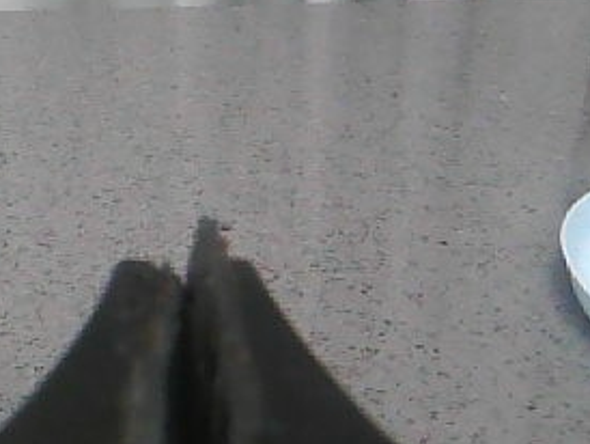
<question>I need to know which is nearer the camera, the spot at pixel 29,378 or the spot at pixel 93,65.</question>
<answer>spot at pixel 29,378</answer>
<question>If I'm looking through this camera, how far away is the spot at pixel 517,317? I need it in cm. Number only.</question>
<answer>43.6</answer>
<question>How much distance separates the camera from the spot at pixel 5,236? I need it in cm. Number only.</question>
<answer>46.8</answer>
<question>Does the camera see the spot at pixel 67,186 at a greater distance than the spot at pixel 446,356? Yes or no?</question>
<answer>Yes</answer>
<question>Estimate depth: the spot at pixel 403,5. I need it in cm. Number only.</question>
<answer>80.8</answer>
